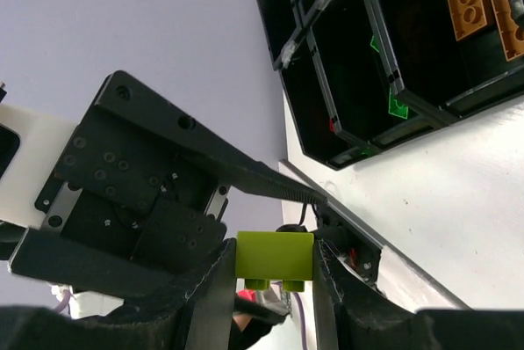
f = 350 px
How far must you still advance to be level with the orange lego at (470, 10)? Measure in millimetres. The fingertips would come level with the orange lego at (470, 10) after a forward move of 236 mm.
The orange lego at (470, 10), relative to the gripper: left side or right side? Horizontally, the orange lego at (470, 10) is offset from the gripper to the right.
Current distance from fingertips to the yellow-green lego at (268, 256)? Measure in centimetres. From the end effector fingertips to the yellow-green lego at (268, 256) it is 1.0 cm.
